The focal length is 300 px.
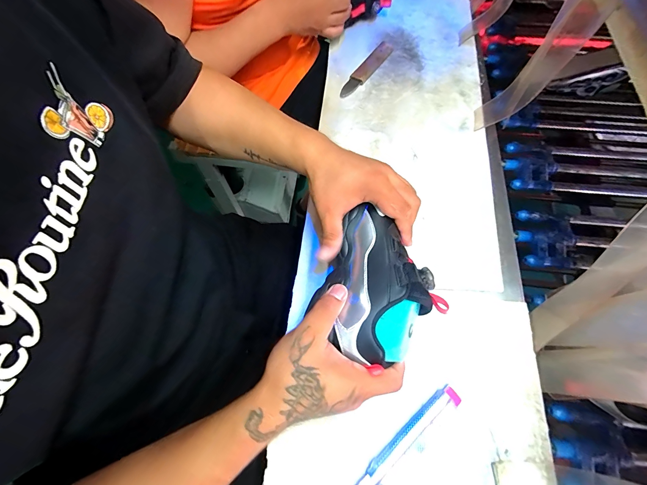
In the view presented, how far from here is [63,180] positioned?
0.220m

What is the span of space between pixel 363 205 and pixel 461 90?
1.221ft

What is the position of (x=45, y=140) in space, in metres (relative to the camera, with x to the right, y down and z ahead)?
(-0.192, -0.070, 0.207)

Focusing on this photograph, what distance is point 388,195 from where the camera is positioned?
319 millimetres

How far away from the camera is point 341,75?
0.568 metres

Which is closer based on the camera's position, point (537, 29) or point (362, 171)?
point (362, 171)

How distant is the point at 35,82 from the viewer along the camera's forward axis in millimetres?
204

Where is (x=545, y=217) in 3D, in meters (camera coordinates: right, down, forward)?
(0.360, -0.040, 0.486)

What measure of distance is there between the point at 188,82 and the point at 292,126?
0.488 ft

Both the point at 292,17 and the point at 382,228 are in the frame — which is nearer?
the point at 382,228

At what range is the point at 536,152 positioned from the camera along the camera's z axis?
0.548m

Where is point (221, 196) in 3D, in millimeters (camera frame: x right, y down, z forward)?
(-327, -146, 959)

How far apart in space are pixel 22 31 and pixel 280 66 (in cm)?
52.6

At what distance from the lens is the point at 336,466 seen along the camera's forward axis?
1.038 feet

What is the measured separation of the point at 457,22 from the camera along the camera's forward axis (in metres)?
0.642

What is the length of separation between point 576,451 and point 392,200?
36.5cm

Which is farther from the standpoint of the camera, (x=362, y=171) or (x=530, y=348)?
(x=530, y=348)

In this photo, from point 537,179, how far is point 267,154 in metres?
0.463

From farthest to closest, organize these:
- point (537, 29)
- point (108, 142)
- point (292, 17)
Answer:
point (537, 29) > point (292, 17) > point (108, 142)

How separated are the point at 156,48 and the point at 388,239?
0.322 m

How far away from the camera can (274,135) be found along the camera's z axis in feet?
1.170

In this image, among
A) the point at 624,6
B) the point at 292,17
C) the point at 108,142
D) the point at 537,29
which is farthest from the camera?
the point at 537,29

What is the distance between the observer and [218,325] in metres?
0.406
